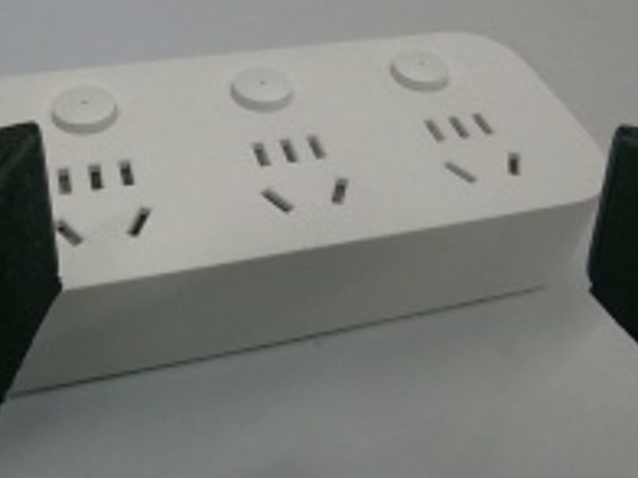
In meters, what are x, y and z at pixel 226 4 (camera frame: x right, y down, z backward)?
(-0.034, -0.086, -0.252)

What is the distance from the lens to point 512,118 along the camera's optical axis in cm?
17.1

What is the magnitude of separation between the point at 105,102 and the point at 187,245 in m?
0.05

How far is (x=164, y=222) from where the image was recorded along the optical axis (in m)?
0.14

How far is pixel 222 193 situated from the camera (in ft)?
0.47

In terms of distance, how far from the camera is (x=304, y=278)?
5.60 inches

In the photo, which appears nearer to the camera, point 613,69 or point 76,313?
point 76,313

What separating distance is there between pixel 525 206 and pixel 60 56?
15.2cm

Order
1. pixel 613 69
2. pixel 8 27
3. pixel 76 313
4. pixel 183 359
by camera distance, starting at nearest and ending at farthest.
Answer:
1. pixel 76 313
2. pixel 183 359
3. pixel 8 27
4. pixel 613 69

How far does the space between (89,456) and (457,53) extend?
13.4 centimetres

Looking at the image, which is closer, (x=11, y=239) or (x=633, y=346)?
(x=11, y=239)

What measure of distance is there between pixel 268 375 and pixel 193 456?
0.02 meters

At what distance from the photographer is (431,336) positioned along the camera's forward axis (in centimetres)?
16.1

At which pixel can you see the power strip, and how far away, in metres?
(235, 183), 0.146 metres

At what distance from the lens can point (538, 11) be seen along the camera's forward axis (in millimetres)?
276

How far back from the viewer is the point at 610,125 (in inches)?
8.90

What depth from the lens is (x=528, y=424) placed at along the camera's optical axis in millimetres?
148

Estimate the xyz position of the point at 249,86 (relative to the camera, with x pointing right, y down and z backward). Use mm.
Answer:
(-17, -36, -165)
